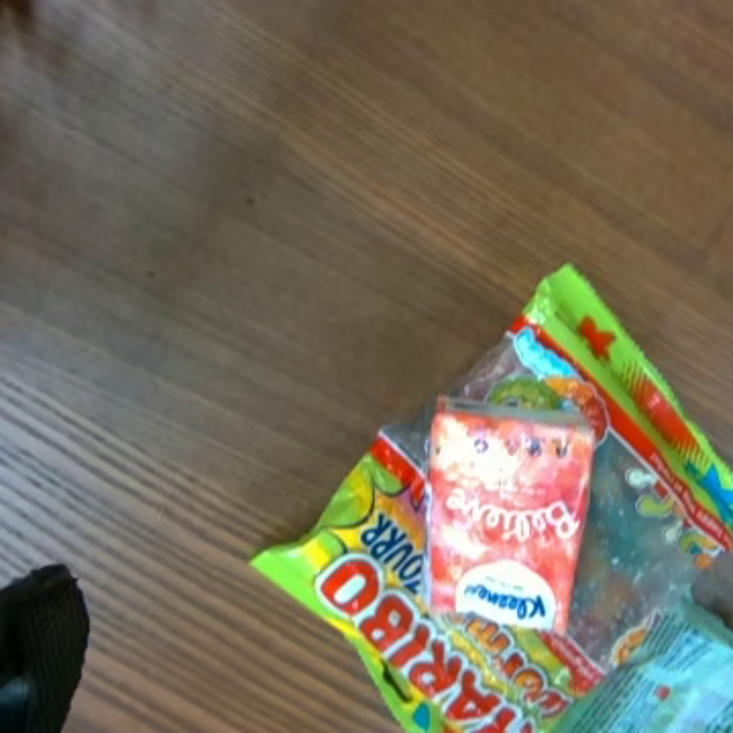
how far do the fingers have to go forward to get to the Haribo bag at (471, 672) 4.2 in
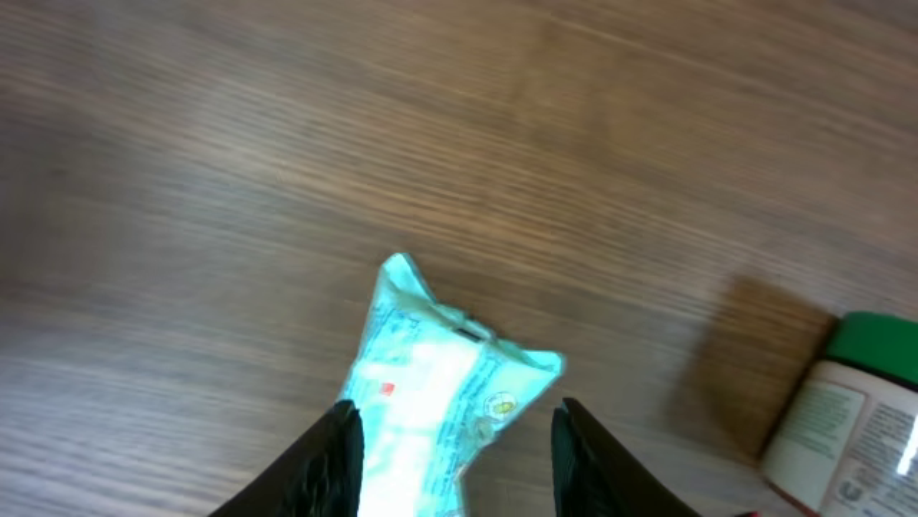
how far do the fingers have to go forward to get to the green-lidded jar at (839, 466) 2.0 in
